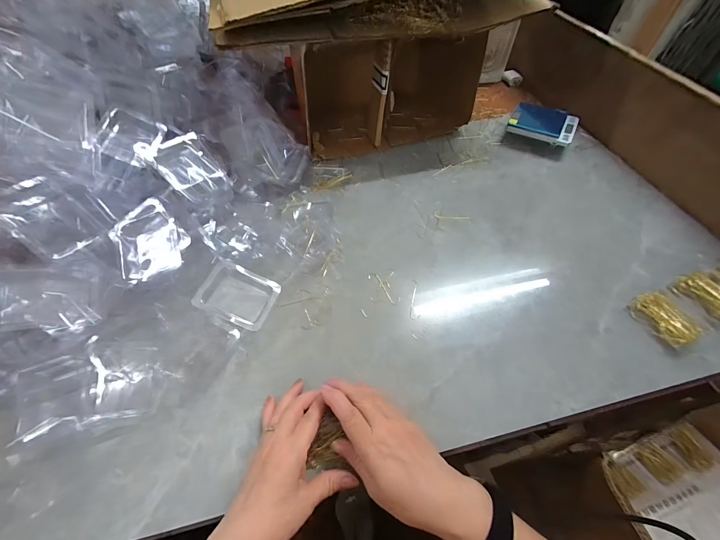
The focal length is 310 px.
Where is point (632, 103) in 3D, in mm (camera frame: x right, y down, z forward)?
(548, -335, 618)

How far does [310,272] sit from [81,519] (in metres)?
0.355

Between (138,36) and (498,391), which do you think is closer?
(498,391)

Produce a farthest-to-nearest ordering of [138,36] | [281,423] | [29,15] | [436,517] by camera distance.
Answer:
[138,36] > [29,15] > [281,423] > [436,517]

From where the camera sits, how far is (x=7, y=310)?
0.347m

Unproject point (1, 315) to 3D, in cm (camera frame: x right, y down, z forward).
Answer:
(-40.4, 5.1, 34.6)

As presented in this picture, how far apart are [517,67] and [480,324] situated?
86.2cm

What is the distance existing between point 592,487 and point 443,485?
1.039 ft

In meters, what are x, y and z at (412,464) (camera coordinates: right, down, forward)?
(0.048, 0.178, 0.281)

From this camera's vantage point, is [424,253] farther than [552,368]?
Yes

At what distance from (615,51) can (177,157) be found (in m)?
0.891

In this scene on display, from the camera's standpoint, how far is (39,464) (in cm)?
33.1

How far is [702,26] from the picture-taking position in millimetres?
1164

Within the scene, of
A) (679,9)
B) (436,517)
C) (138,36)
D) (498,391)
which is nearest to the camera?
(436,517)

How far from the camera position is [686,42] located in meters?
1.218

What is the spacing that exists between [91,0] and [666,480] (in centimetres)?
117.6

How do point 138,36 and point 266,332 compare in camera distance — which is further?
point 138,36

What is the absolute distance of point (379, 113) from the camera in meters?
0.607

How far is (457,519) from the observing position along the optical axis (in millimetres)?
257

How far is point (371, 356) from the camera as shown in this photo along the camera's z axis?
388 mm

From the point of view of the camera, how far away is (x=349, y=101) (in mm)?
753

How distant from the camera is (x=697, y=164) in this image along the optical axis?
565 millimetres

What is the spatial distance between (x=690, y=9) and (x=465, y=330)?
1716mm
